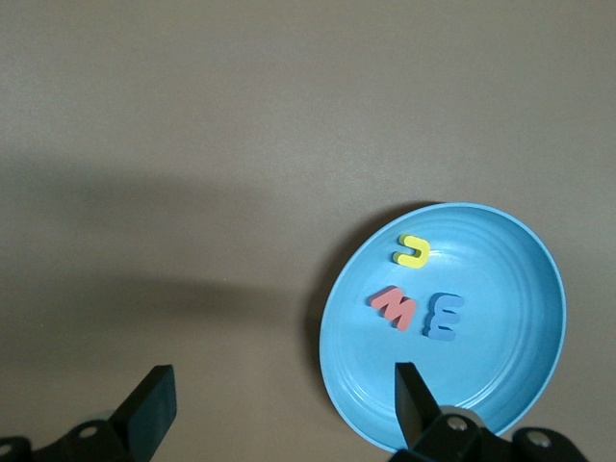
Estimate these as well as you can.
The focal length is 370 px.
I need to know which is nearer the camera, the surface at (261, 28) or the surface at (515, 333).
the surface at (261, 28)

I need to know which is nearer the camera, the surface at (141, 47) or the sky blue plate at (520, 386).
the surface at (141, 47)

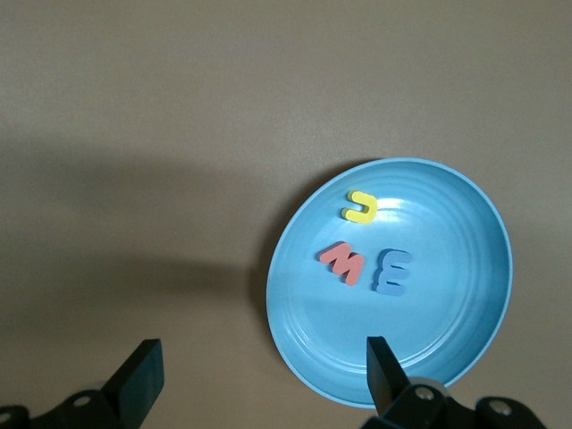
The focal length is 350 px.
I need to know which is nearer the camera, the surface at (275, 184) or the surface at (541, 231).
the surface at (275, 184)

